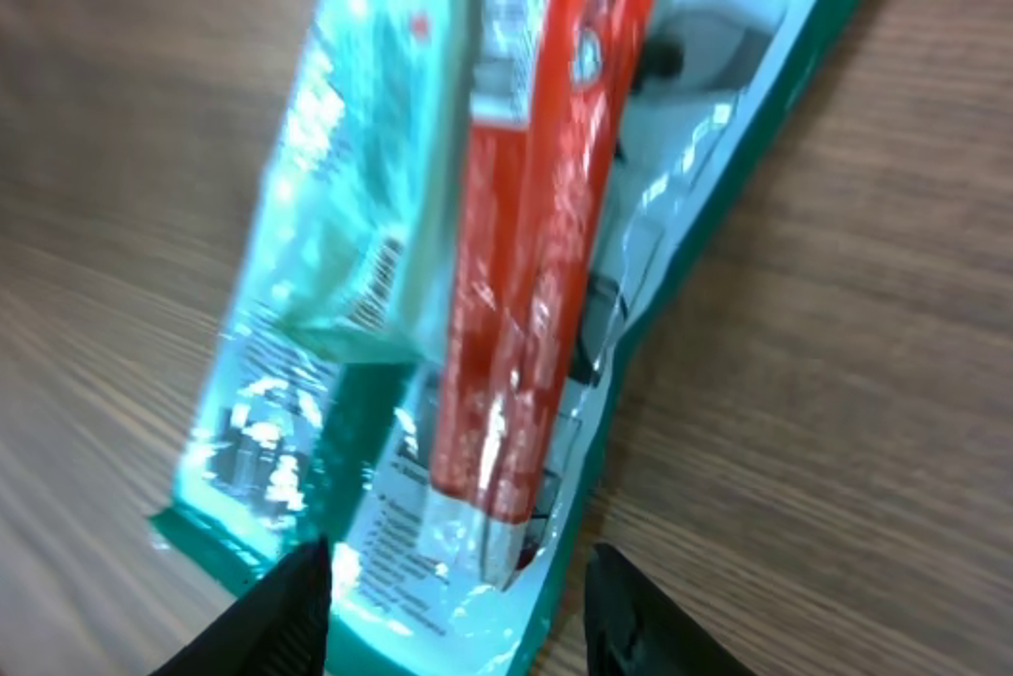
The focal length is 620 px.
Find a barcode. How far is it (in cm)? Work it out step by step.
Location: (371, 308)
Edge pixels: (364, 327), (401, 244)
Apparent size = √((401 - 364)² + (327 - 244)²) = 91 px
Physical size ≈ 2.2 cm
Depth = focal length × physical size / apparent size = 620 × 2.2 / 91 = 15.0 cm
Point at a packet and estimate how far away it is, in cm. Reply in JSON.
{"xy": [336, 421], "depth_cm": 18.8}
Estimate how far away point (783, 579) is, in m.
0.14
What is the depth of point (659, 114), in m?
0.13
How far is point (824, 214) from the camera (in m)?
0.13
